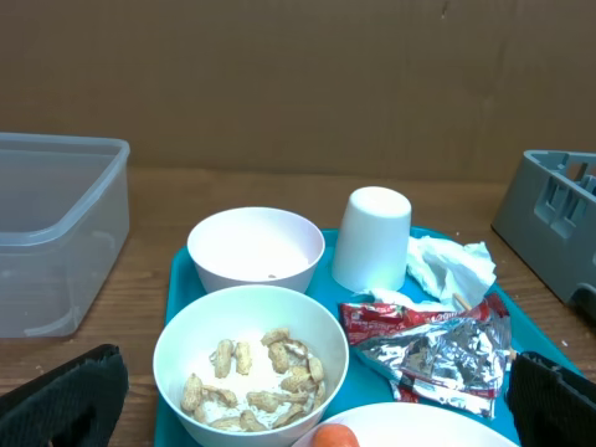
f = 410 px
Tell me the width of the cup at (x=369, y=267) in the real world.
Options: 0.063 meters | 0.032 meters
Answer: 0.063 meters
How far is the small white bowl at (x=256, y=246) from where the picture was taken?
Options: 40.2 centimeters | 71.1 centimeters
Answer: 40.2 centimeters
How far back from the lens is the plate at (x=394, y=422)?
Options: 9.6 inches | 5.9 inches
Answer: 9.6 inches
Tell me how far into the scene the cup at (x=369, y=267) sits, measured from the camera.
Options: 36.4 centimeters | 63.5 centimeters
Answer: 36.4 centimeters
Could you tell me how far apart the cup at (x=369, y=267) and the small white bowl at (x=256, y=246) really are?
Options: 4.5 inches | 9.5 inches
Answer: 4.5 inches
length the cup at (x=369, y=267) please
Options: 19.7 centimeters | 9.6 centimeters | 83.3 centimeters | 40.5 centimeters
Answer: 9.6 centimeters
